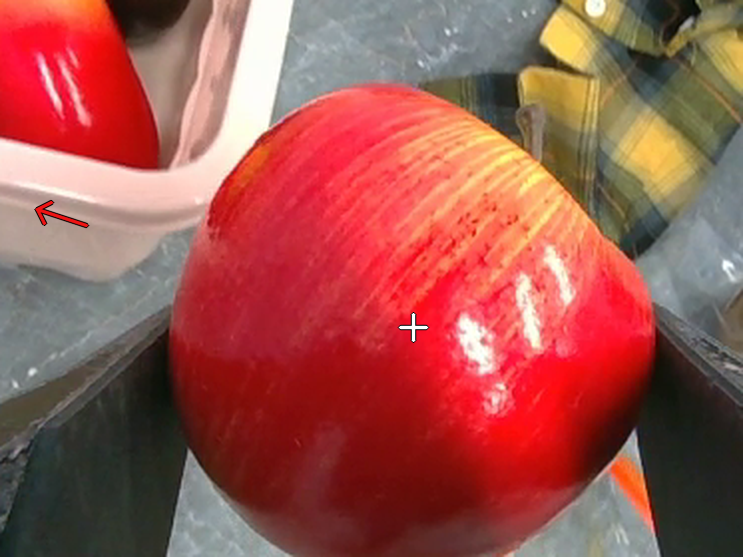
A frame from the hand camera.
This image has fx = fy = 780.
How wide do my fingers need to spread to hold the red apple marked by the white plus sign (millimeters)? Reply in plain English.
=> roughly 69 mm
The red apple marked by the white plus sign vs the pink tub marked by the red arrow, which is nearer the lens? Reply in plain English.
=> The red apple is in front.
